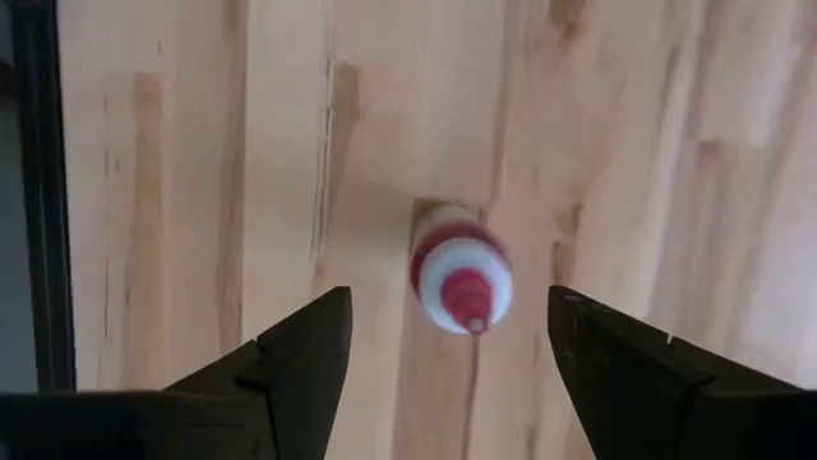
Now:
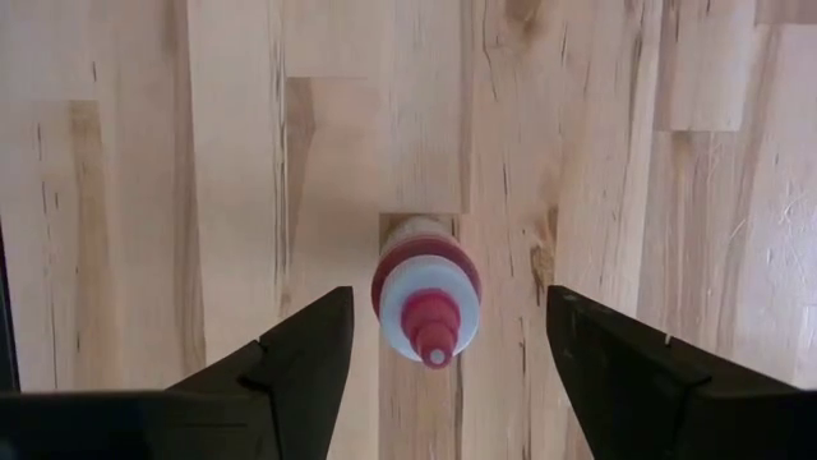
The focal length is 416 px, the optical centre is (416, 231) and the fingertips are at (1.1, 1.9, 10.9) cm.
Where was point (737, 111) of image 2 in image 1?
[765, 127]
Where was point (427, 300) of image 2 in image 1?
[466, 277]
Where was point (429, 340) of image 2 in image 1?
[469, 311]
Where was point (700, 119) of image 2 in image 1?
[728, 132]
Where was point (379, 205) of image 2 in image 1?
[414, 190]
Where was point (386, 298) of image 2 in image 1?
[426, 273]
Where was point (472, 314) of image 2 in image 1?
[505, 293]
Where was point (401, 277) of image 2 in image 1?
[442, 256]
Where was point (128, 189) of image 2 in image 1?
[182, 157]
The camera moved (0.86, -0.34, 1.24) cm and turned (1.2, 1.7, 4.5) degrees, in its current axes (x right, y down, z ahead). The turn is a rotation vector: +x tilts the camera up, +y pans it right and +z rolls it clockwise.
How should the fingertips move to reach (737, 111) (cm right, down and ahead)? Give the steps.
Same point in image 1: (765, 127)
Lens distortion: small
Corrected for the turn = (765, 127) rotated by (-1.2, -1.7, -4.5) degrees = (734, 113)
Parallax in x = 734 − 737 = -3 px, too small to triangulate
Depth by eye ≈ 19.7 cm
Right of the camera ≈ 15.4 cm
Down from the camera ≈ -5.8 cm
Offset = (right, down, depth) − fingertips = (15.4, -5.8, 19.7) − (1.1, 1.9, 10.9) = (14.3, -7.7, 8.8) cm
If I closed now, would that point be between the fingertips? no
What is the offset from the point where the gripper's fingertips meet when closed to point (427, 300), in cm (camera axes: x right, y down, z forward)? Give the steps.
Same point in image 1: (466, 277)
Lens distortion: small
Corrected for the turn = (466, 277) rotated by (-1.2, -1.7, -4.5) degrees = (457, 282)
Parallax in x = 457 − 427 = 30 px
Pixels from centre = 457 − 416 = 41 px
Depth = (focal length × move right − pixels from centre × move ahead) ÷ parallax = (416 × 0.86 − 41 × 1.24) ÷ 30 = (357.76 − 50.84) ÷ 30 = 306.92 ÷ 30 = 10.2 cm
Right of the camera = (x − centre x) × depth ÷ focal length = (427 − 416) × 10.2 ÷ 416 = 0.3 cm
Down from the camera = (y − centre y) × depth ÷ focal length = (300 − 231) × 10.2 ÷ 416 = 1.7 cm
Offset = (right, down, depth) − fingertips = (0.3, 1.7, 10.2) − (1.1, 1.9, 10.9) = (-0.8, -0.2, -0.7) cm
If I closed now, would that point be between the fingertips? yes
